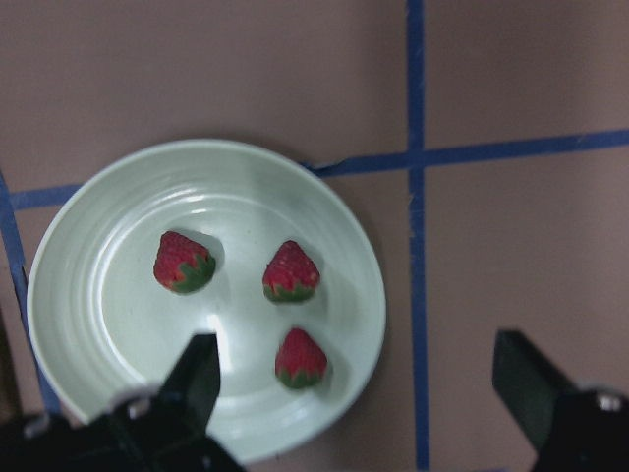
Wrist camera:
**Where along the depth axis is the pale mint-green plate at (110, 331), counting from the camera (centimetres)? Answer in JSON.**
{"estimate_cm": 27.5}

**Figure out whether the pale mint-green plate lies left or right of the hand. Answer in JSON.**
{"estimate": "left"}

